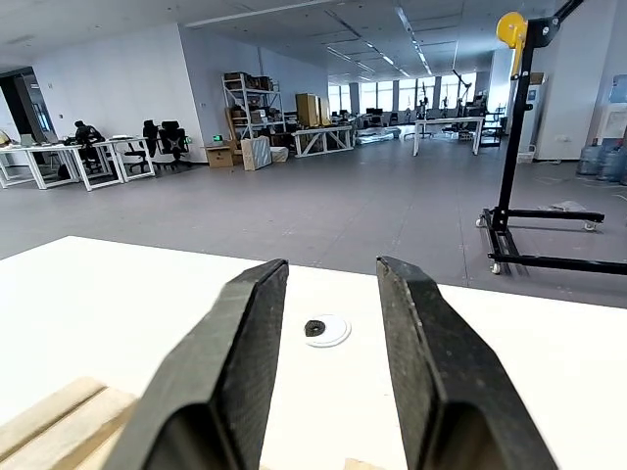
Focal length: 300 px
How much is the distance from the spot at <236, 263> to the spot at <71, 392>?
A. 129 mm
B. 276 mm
B
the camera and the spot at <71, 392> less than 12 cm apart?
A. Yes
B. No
B
